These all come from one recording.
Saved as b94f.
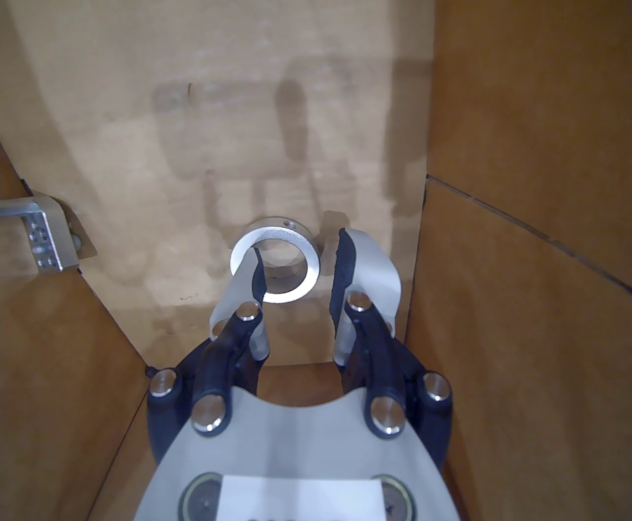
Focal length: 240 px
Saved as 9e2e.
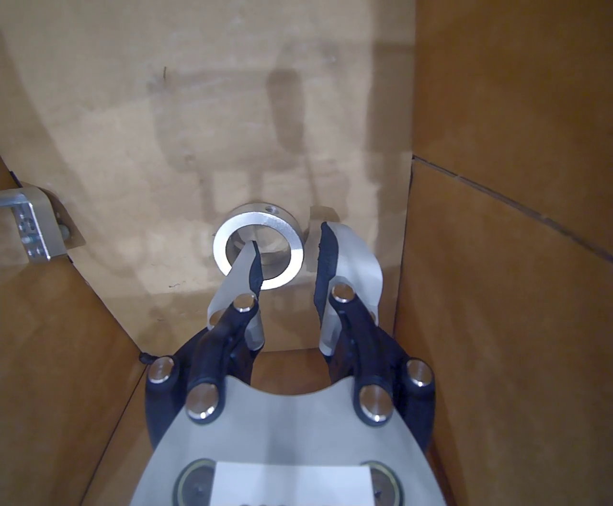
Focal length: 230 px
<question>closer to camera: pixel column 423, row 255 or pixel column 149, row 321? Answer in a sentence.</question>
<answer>That's pixel column 423, row 255.</answer>
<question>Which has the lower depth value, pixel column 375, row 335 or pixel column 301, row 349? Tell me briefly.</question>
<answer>pixel column 375, row 335</answer>
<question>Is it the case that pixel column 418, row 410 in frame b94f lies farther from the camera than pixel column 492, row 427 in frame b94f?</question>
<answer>no</answer>
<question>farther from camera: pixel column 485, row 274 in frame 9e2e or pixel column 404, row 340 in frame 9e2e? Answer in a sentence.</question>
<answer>Pixel column 404, row 340 in frame 9e2e lies farther out.</answer>
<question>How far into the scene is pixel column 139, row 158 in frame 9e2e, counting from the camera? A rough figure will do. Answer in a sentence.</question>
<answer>The depth is 11 cm.</answer>
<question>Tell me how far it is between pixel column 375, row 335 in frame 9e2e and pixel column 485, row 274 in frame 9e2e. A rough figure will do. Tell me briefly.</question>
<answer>4 cm or so.</answer>
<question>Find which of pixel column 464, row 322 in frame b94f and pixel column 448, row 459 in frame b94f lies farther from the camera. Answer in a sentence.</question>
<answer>My answer is pixel column 448, row 459 in frame b94f.</answer>
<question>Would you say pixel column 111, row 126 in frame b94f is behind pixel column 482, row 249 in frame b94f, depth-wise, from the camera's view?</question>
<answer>yes</answer>
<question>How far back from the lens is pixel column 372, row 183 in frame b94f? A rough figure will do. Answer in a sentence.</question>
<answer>The depth is 12 cm.</answer>
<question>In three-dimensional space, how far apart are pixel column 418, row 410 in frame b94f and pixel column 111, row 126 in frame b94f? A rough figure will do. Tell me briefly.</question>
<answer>Looks like 17 cm.</answer>
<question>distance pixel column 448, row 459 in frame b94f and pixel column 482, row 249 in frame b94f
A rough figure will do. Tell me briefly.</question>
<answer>Somewhere around 13 cm.</answer>
